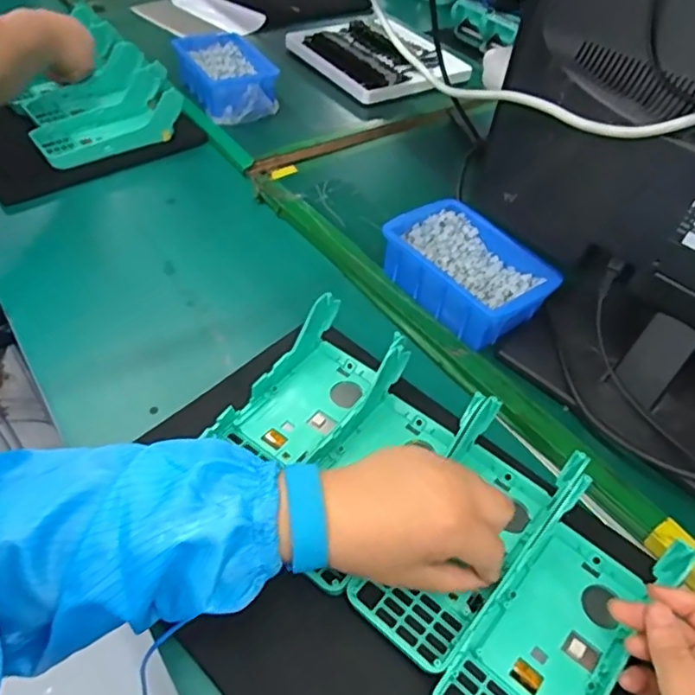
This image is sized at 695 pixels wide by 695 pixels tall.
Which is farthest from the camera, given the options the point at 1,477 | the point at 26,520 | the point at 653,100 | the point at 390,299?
the point at 390,299

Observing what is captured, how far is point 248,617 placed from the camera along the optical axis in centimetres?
35.4

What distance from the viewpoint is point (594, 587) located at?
1.240 feet

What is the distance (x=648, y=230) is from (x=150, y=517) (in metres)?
0.394

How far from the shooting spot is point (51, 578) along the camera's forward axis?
321mm

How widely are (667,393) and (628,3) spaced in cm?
29.4

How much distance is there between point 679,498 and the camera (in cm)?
42.9

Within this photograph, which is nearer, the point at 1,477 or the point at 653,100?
the point at 1,477

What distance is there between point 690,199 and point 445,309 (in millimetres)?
201

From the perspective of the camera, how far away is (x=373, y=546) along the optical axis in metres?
0.322

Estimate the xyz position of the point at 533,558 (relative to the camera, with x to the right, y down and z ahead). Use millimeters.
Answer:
(124, 141, 387)

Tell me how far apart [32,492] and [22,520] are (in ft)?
0.084

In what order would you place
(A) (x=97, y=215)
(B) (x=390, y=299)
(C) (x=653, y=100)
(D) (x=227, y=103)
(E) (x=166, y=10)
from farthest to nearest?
(E) (x=166, y=10)
(D) (x=227, y=103)
(A) (x=97, y=215)
(B) (x=390, y=299)
(C) (x=653, y=100)

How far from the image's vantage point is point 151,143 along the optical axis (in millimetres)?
712

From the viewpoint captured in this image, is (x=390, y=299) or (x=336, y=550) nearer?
(x=336, y=550)

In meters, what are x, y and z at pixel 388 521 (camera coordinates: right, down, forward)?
(0.023, 0.097, 0.323)

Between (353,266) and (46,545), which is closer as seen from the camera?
(46,545)

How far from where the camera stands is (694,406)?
46.2cm

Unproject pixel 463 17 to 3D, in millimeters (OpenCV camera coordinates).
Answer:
(204, -579, 1022)

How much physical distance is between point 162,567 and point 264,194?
456 mm

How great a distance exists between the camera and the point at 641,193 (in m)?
0.427

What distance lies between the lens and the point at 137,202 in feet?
2.158

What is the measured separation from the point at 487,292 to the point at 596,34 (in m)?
0.213
